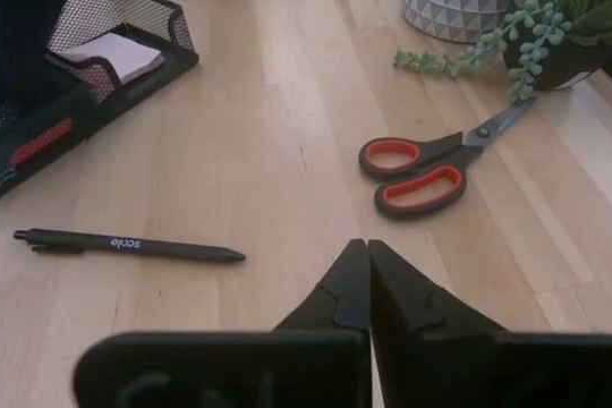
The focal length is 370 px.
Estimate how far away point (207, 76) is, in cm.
34.3
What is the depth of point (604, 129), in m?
0.32
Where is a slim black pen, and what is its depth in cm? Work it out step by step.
Position in the image: (128, 245)
Edges: (14, 238), (245, 258)
Size in the image = √((245 − 14)² + (258 − 238)²) = 232 px
Physical size ≈ 14.7 cm
Depth = focal length × physical size ÷ size in the image = 370 × 14.7 ÷ 232 = 23.4 cm
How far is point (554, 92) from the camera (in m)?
0.34
